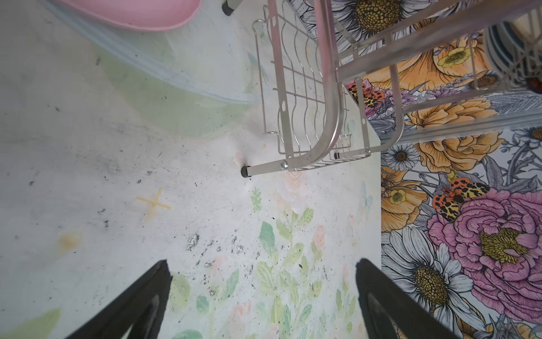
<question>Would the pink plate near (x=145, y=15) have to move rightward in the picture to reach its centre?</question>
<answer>yes</answer>
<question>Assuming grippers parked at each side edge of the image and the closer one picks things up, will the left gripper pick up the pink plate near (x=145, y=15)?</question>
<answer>yes</answer>
